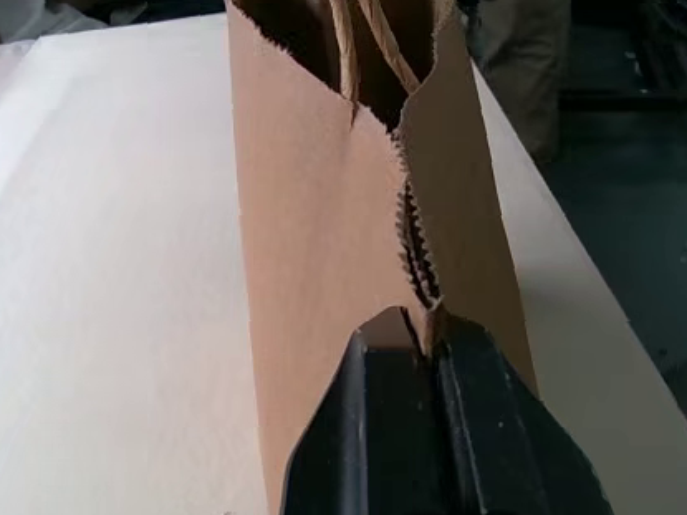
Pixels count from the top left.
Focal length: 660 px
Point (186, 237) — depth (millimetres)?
315 mm
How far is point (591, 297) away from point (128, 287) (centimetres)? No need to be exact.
20 cm
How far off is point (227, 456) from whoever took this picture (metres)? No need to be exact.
0.21 m
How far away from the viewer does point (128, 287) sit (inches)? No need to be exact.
11 in
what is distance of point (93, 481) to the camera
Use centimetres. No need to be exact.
21 cm
